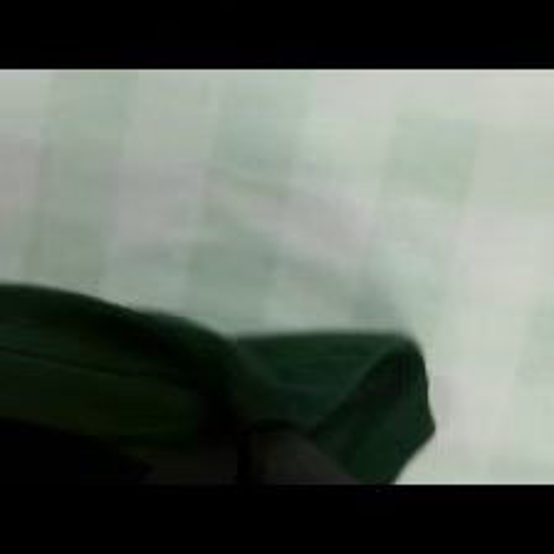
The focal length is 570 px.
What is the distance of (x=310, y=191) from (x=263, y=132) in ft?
0.114

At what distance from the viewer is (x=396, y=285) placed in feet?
0.854

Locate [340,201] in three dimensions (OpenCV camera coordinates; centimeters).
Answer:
(4.5, -4.9, 25.9)

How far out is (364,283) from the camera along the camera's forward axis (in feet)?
0.857

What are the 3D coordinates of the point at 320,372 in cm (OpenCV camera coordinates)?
(3.6, 2.9, 25.6)

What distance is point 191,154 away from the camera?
0.858 ft

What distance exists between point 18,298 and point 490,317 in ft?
0.713

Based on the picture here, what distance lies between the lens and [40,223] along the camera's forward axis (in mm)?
266

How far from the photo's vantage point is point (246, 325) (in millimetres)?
266

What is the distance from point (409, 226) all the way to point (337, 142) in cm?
5.0

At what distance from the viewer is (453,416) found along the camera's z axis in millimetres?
264

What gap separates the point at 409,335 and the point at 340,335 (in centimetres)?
3.2

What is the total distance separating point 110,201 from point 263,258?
0.249 ft

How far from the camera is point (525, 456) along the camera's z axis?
263 mm

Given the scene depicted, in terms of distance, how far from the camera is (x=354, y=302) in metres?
0.262

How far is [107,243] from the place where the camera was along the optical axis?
0.265m

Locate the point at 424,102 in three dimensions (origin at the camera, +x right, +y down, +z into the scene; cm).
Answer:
(8.2, -9.3, 25.5)
